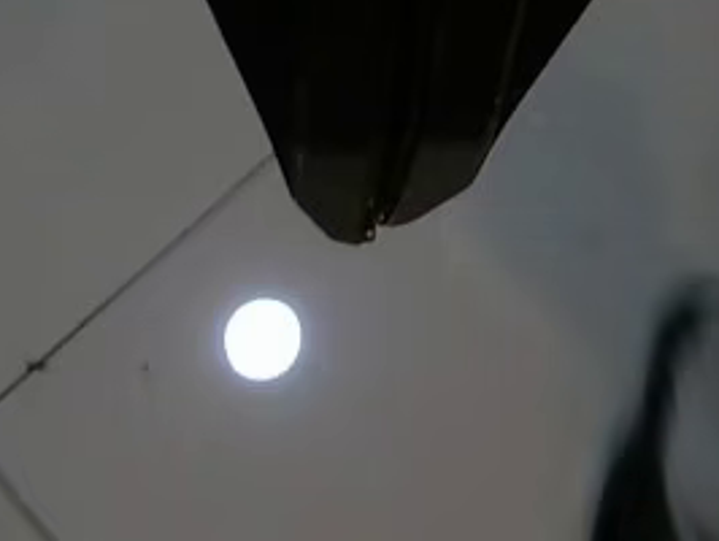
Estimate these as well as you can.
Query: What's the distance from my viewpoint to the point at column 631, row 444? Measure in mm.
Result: 621mm
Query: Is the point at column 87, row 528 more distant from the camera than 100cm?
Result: No
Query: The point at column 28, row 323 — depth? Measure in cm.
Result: 65.8cm
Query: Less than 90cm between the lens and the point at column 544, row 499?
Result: Yes
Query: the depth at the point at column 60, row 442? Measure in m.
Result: 0.637m
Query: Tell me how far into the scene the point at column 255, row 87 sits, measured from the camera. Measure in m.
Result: 0.081m
